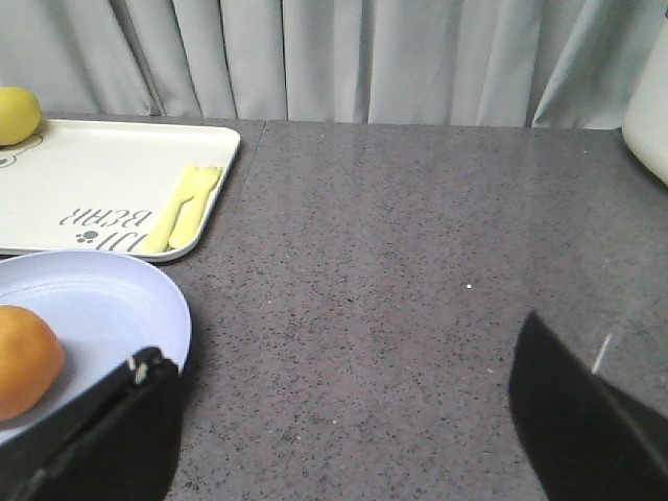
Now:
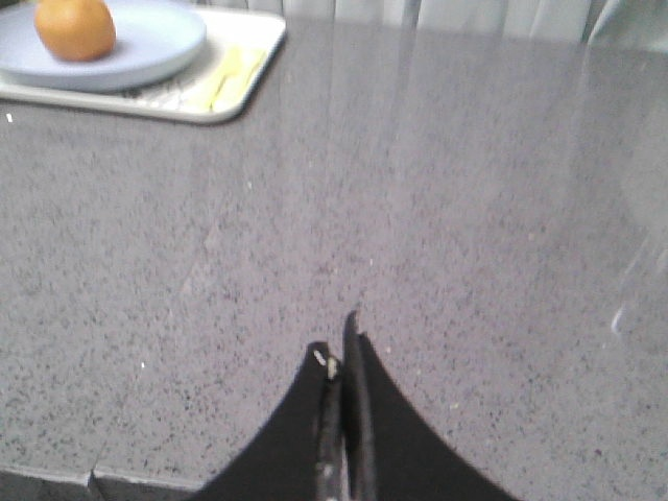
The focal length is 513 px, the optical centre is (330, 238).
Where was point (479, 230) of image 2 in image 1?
[443, 366]
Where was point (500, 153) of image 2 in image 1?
[457, 268]
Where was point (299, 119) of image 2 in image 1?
[257, 246]
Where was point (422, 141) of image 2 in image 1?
[380, 260]
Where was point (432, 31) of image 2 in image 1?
[383, 128]
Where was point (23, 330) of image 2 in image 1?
out of view
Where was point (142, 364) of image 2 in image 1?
out of view
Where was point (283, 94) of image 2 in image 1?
[241, 216]
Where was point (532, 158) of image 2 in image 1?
[488, 270]
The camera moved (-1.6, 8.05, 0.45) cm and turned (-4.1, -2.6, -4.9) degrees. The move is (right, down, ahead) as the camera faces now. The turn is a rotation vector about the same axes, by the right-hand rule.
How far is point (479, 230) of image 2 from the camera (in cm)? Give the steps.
In image 1: (443, 366)
Lens distortion: small
Corrected for the turn = (443, 366) rotated by (4.1, 2.6, 4.9) degrees = (456, 339)
Parallax in y = 339 - 230 = 109 px
Pixels from centre = 339 - 238 = 101 px
Depth = (focal length × move down - pixels from centre × move ahead) / parallax = (513 × 8.05 - 101 × 0.45) / 109 = (4129.65 - 45.45) / 109 = 4084.2 / 109 = 37.5 cm
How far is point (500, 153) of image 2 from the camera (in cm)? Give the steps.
In image 1: (457, 268)
Lens distortion: small
Corrected for the turn = (457, 268) rotated by (4.1, 2.6, 4.9) degrees = (480, 243)
Parallax in y = 243 - 153 = 90 px
Pixels from centre = 243 - 238 = 5 px
Depth = (focal length × move down - pixels from centre × move ahead) / parallax = (513 × 8.05 - 5 × 0.45) / 90 = (4129.65 - 2.25) / 90 = 4127.4 / 90 = 45.9 cm
